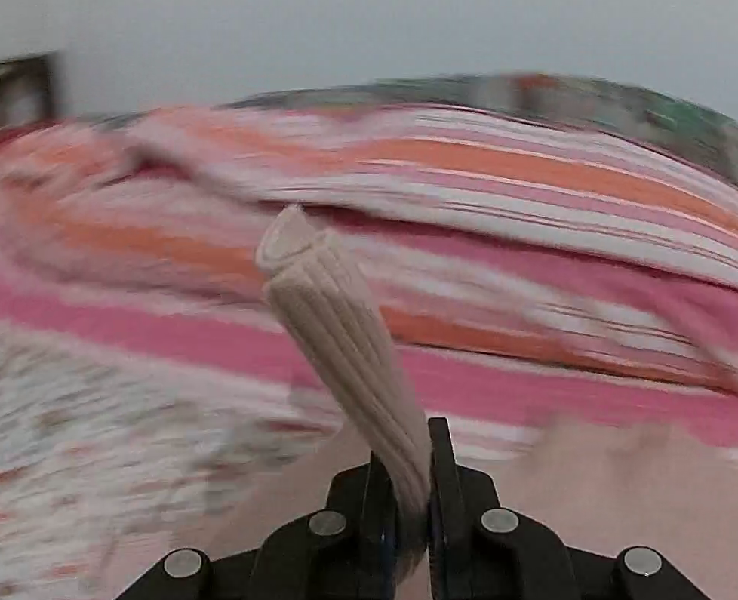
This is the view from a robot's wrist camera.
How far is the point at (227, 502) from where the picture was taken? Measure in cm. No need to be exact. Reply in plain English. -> 28 centimetres.
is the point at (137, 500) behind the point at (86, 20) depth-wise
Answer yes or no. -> No
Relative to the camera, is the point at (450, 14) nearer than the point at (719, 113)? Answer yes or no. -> No
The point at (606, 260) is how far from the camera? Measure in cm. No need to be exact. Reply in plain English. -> Somewhere near 34 centimetres.
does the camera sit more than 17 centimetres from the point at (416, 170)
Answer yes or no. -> Yes
